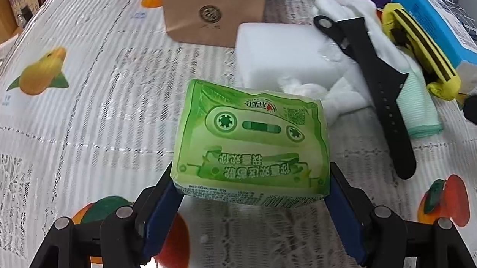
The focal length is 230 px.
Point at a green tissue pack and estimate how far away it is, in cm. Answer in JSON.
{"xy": [253, 145], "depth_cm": 10.0}
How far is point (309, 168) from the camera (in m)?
0.100
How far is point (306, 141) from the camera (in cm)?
10.6
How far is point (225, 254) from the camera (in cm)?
11.2
